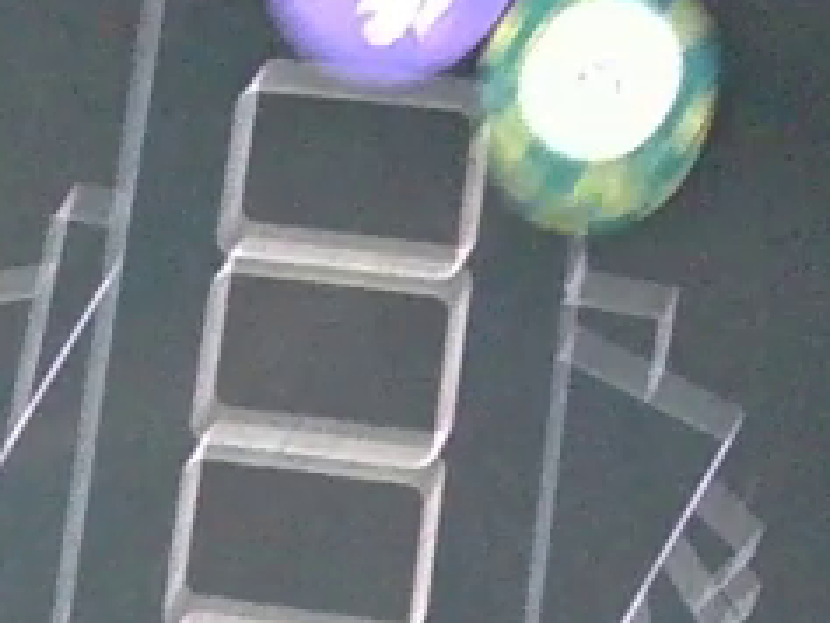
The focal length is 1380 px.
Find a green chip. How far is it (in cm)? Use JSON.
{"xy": [604, 71], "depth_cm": 23.9}
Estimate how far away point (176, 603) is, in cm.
25.4
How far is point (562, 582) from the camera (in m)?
0.249
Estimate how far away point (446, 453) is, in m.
0.253
